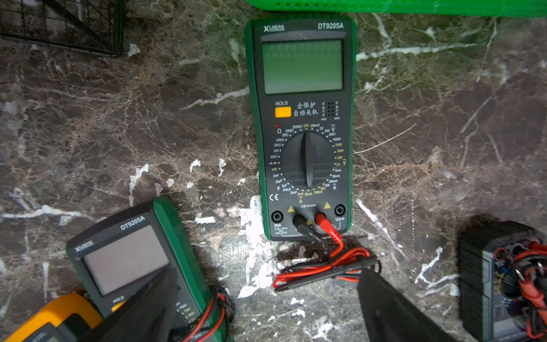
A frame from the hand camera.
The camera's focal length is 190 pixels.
| lateral gap from the fingertips to the dark green multimeter at <305, 127> (inches; use signs: + is left) | -1.2 |
| Camera frame vertical offset sign from the tool axis for the dark green multimeter at <305, 127> | up |
| approach-axis distance from the gripper tips to the dark green multimeter at <305, 127> (inches) | 3.5 |
